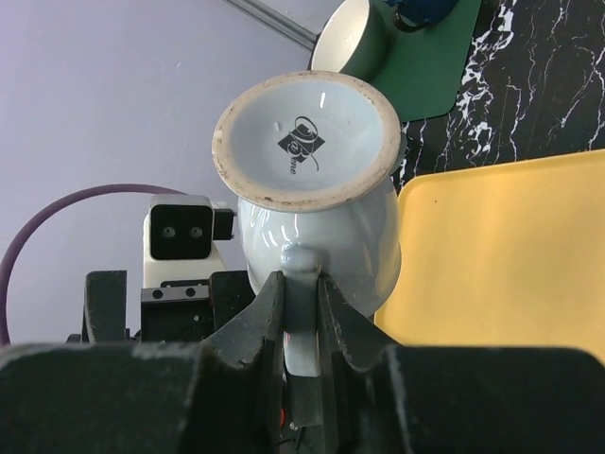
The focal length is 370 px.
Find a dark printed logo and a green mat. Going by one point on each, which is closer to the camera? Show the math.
Dark printed logo: pixel (301, 147), depth ≈ 13.2 cm
Green mat: pixel (430, 71), depth ≈ 52.6 cm
Compare the depths: 13.2 < 52.6
Closer to the camera: dark printed logo
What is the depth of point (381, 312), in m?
0.481
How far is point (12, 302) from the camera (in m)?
0.683
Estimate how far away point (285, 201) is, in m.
0.117
